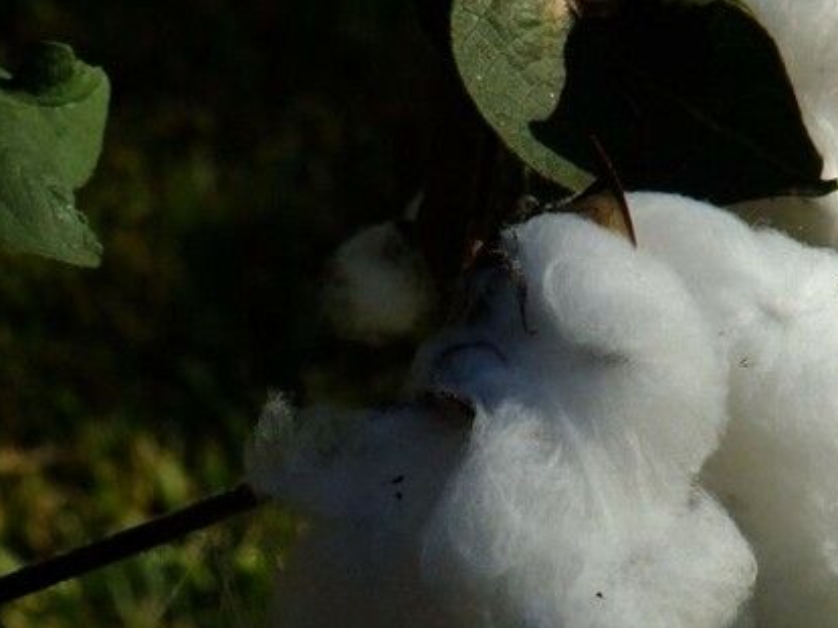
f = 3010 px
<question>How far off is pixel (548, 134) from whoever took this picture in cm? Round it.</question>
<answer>30</answer>
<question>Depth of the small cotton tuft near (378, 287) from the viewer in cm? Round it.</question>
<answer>36</answer>
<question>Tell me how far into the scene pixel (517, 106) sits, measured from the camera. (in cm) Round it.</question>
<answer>30</answer>
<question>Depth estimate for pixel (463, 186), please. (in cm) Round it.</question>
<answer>34</answer>
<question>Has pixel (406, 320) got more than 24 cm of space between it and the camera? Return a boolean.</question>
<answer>True</answer>
